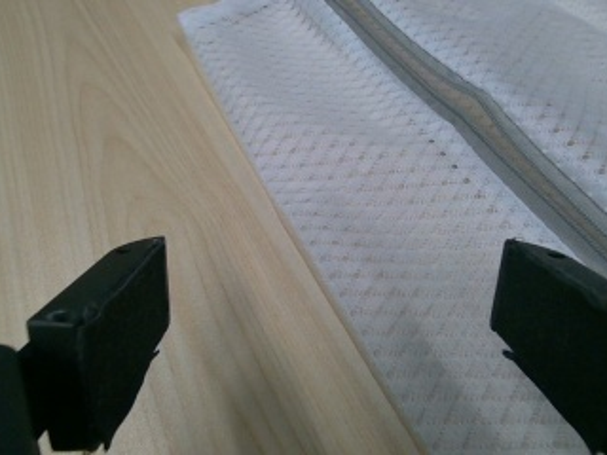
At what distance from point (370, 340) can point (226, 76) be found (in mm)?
137

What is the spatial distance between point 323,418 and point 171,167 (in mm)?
108

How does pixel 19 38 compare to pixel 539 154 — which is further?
pixel 19 38

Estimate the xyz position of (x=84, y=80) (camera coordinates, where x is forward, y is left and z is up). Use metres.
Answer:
(0.195, 0.106, 0.071)

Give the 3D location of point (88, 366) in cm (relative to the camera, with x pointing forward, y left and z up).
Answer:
(5.9, 3.2, -2.0)

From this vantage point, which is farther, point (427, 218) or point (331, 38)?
point (331, 38)

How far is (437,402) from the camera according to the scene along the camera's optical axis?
4.49 inches

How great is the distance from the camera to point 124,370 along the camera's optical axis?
7.0cm

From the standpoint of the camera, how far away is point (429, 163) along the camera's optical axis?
159mm

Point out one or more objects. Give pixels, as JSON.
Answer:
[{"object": "mesh bag", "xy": [420, 218]}]

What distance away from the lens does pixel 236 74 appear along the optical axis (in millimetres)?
193

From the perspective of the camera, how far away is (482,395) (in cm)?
11.5

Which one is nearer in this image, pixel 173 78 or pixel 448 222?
pixel 448 222

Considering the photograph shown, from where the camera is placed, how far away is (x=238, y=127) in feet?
0.570

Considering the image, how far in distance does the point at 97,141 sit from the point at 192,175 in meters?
0.048

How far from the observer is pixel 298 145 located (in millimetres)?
167

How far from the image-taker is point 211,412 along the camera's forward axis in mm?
114

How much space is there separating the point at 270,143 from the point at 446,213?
0.074m
